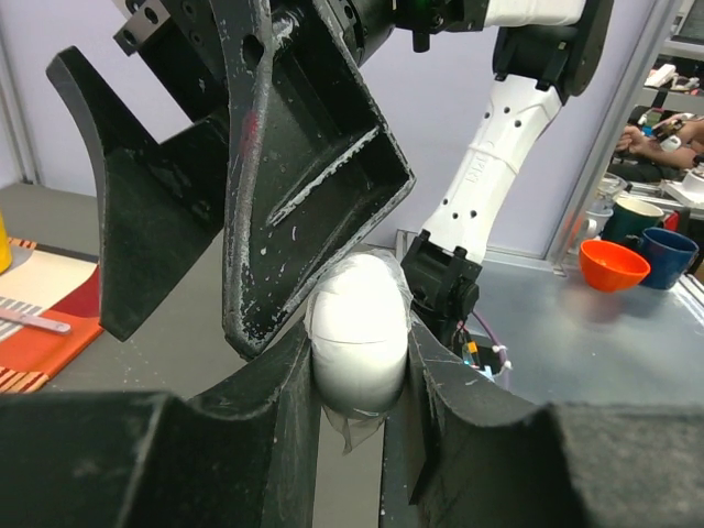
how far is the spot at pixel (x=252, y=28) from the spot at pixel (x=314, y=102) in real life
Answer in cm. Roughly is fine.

about 3cm

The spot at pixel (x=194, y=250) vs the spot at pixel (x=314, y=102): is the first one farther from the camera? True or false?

true

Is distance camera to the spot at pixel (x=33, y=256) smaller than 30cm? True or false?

false

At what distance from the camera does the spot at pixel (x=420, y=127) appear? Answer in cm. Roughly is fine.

about 72cm

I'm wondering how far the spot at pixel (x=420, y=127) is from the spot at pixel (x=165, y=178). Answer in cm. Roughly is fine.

about 59cm

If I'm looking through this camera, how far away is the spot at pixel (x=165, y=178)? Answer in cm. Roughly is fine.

about 20cm

